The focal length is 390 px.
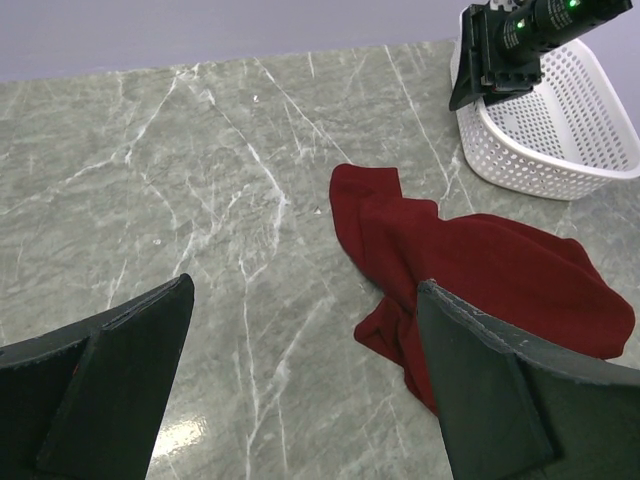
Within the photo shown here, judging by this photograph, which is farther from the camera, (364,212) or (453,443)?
(364,212)

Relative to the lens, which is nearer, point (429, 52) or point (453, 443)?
point (453, 443)

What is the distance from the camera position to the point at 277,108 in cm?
53.7

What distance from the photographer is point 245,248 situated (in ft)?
1.35

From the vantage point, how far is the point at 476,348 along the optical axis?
0.09m

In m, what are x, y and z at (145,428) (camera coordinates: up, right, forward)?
(-0.053, -0.050, 0.111)

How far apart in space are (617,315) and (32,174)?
59.5 cm

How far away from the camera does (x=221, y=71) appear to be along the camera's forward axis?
0.55 m

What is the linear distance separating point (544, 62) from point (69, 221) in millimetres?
758

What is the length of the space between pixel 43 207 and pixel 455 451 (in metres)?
0.43

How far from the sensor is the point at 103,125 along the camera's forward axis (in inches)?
18.09

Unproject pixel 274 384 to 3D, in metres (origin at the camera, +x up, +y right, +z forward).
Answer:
(-0.126, -0.039, 0.348)

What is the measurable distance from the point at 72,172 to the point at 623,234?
28.16 inches

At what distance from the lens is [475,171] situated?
21.35 inches

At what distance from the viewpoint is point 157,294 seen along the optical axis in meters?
0.12

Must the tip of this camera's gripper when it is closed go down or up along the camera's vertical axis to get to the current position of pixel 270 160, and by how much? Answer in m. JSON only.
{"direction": "up", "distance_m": 0.119}

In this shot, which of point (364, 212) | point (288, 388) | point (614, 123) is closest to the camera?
point (288, 388)

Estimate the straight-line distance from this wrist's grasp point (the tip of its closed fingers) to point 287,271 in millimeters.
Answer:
262

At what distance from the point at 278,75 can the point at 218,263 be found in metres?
0.32

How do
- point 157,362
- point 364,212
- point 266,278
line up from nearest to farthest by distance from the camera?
point 157,362
point 266,278
point 364,212

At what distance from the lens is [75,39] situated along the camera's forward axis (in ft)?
1.53

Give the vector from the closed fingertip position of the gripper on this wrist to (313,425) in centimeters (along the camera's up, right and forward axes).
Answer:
(-14.0, 0.1, 18.7)

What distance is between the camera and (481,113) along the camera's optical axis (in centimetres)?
48.4

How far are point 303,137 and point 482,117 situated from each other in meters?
0.23

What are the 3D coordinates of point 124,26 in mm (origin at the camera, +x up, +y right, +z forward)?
(267, -240, 478)

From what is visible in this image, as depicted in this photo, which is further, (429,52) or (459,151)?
(429,52)

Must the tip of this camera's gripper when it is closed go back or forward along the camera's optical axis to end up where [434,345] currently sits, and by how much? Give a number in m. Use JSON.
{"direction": "back", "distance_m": 0.023}
